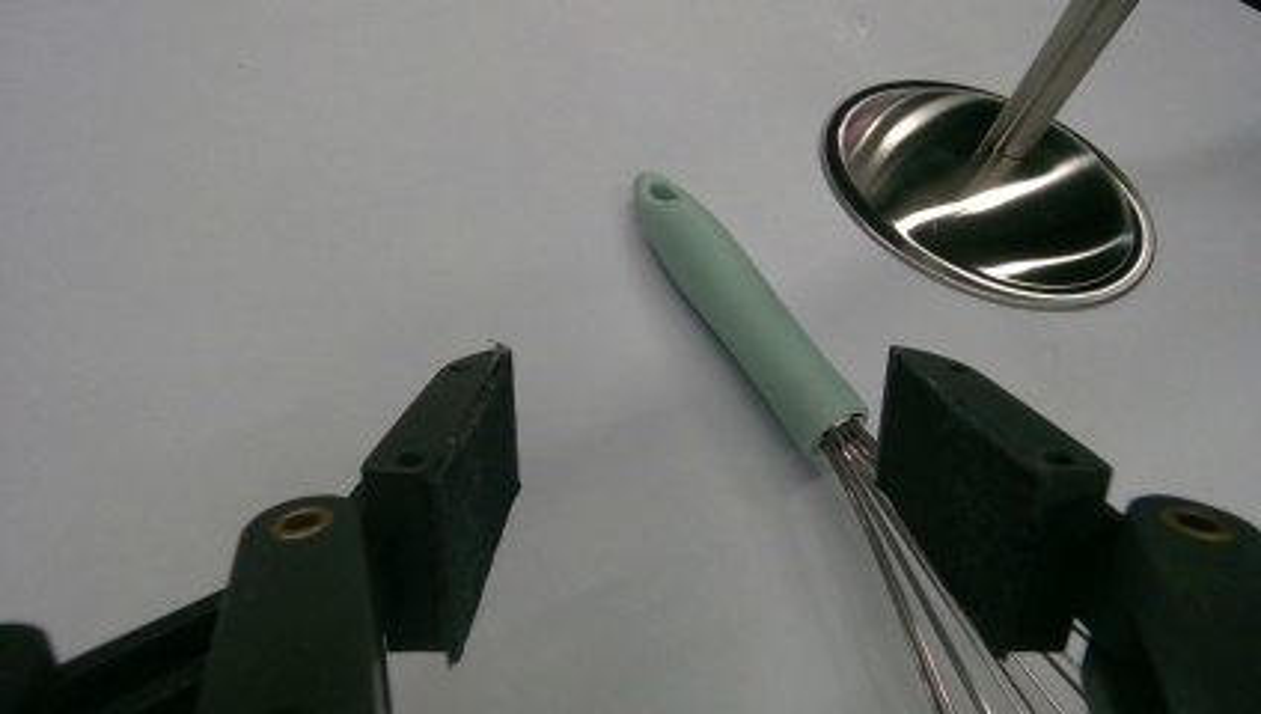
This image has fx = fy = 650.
<question>The mint-green handle: how wide? Reply in plain English.</question>
<answer>Roughly 2.2 centimetres.</answer>
<question>Let me know the depth of the mint-green handle. Reply in plain English.</question>
<answer>Close to 18.4 centimetres.</answer>
